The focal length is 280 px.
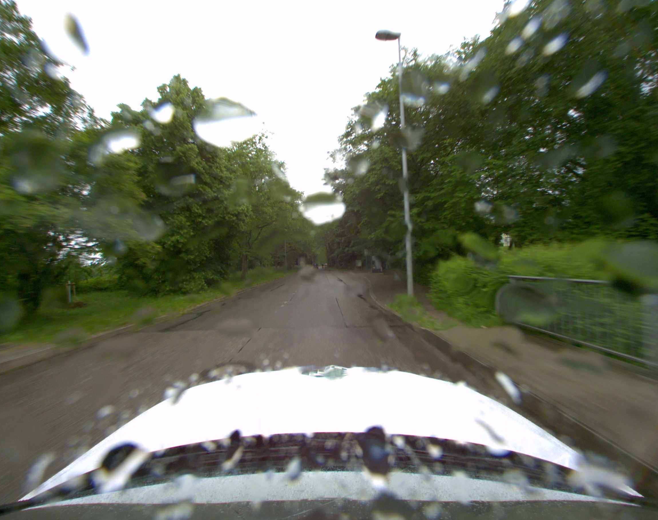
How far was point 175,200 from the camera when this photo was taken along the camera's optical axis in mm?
15038

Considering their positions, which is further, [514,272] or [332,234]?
[332,234]

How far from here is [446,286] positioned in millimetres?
7824

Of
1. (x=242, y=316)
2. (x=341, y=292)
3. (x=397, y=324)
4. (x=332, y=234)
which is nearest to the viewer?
(x=397, y=324)

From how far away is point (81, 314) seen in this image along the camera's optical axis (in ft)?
30.4

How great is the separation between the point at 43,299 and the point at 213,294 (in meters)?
6.70

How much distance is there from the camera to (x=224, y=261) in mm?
18730

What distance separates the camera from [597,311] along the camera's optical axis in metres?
4.44

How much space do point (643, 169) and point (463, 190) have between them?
6.09 m

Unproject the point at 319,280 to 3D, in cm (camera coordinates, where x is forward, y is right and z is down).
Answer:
(2641, -100, 194)

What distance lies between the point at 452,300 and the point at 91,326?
9.04 m

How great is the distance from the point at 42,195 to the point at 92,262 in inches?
86.3

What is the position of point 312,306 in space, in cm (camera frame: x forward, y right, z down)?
(1026, -67, 172)

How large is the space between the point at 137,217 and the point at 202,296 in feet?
14.8

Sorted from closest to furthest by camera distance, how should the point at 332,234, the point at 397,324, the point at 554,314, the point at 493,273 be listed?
the point at 554,314, the point at 493,273, the point at 397,324, the point at 332,234

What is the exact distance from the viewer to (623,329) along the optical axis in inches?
161

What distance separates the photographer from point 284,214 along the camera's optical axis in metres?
25.9

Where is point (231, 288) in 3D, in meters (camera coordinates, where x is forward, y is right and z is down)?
(17.79, -6.43, 1.81)

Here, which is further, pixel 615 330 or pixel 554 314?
pixel 554 314

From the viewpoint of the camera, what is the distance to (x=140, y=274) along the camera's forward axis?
51.6ft

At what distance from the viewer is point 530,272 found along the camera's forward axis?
546 centimetres

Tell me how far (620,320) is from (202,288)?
1657 centimetres

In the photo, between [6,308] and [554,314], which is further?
[6,308]
